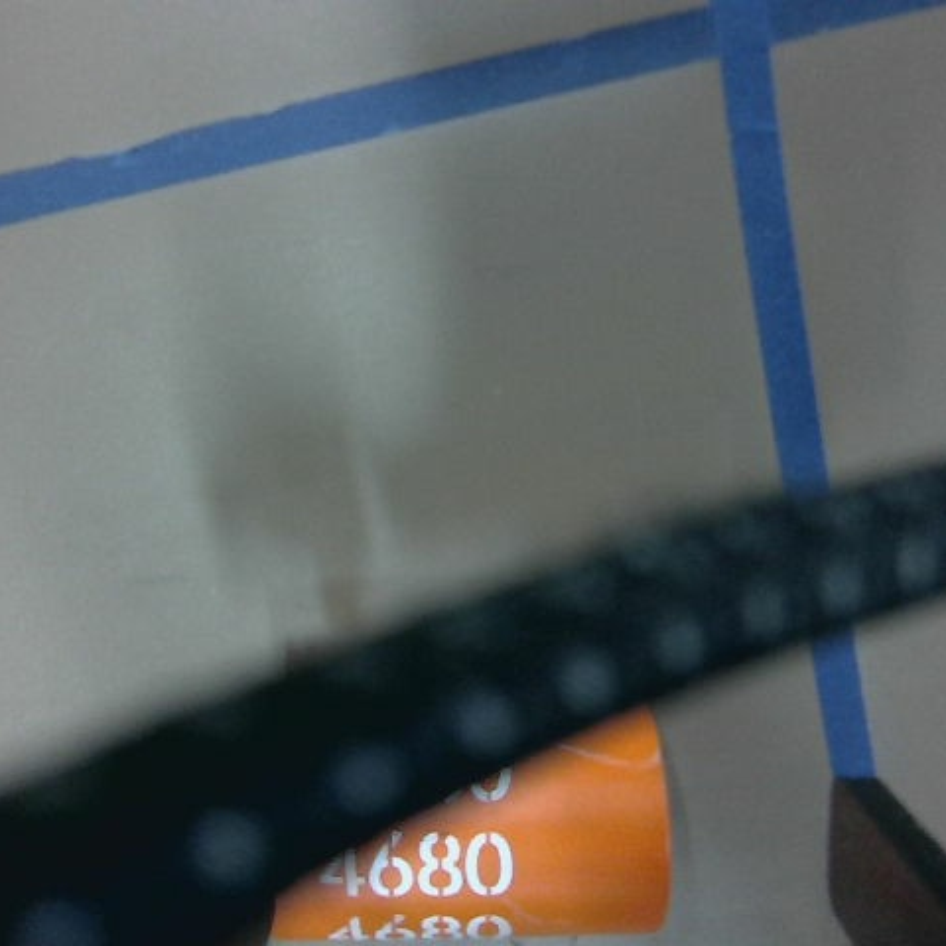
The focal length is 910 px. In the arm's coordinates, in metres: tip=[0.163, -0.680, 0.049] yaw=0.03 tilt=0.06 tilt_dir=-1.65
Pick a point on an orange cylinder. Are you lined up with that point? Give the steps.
Orange cylinder: pixel (552, 848)
Going straight down, the gripper lands at: (539, 772)
Error right in the image ≈ 0.002 m
Error up in the image ≈ -0.013 m
Image right, in the arm's axes = (cos(yaw), sin(yaw)) = (cos(0.03), sin(0.03)) = (1.000, 0.030)
Image up, in the arm's axes = (-sin(yaw), cos(yaw)) = (-0.030, 1.000)
Move = error right · image right + error up · image up = 0.002 · (1.000, 0.030) + (-0.013) · (-0.030, 1.000) = (0.002, -0.013) m
New position = tip + move = (0.163, -0.680) + (0.002, -0.013) = (0.165, -0.693) m
Length of the move = √(0.002² + (-0.013)²) = 0.013 m
Lined up (within 0.02 m)? 0.013 < 0.02, so yes
